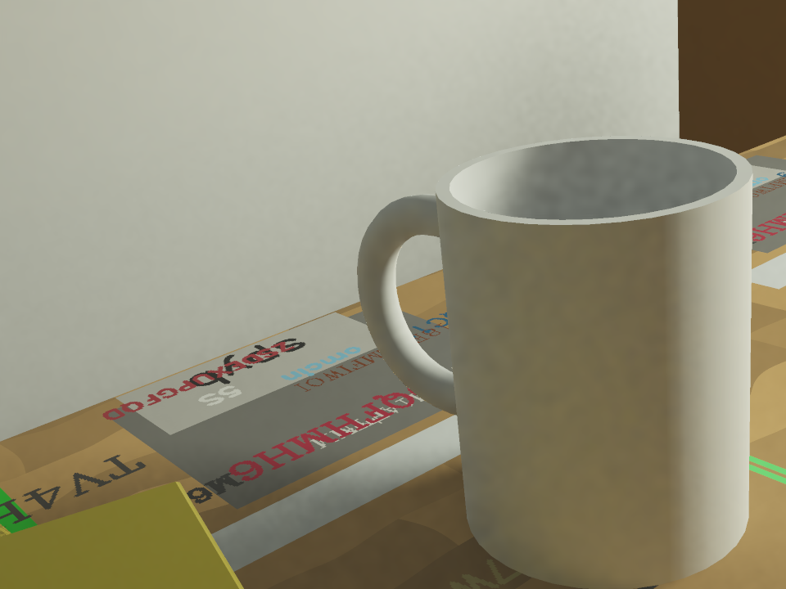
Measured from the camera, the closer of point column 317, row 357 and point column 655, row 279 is point column 655, row 279.
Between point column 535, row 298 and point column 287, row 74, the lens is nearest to point column 535, row 298.
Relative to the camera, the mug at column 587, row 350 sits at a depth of 21.4 cm.
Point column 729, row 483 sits 23.5 cm from the camera.
